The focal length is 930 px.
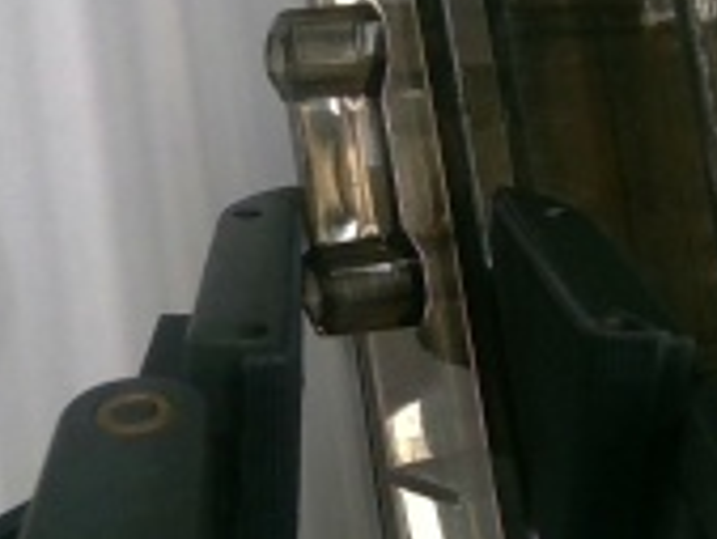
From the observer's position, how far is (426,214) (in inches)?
4.11

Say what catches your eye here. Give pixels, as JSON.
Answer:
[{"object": "small clear handle", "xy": [354, 176]}]

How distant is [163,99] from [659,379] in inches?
4.98

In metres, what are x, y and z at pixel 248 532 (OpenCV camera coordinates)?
(-0.009, 0.021, 0.076)

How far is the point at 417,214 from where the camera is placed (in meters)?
0.105

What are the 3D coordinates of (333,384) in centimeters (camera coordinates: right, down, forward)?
(-0.5, 2.3, 18.7)

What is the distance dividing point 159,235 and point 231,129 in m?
0.026

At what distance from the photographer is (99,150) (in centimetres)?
17.2

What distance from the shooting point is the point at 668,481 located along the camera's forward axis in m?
0.076

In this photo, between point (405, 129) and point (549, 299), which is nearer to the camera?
point (549, 299)

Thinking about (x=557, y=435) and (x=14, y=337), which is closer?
(x=557, y=435)

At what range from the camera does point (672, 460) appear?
76mm

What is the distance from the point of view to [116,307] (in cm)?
17.2

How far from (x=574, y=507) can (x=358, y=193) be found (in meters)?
0.046

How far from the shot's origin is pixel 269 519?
7.7cm

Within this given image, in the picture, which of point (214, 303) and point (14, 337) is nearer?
point (214, 303)

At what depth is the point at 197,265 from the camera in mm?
178

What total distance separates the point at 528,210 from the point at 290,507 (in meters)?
0.039
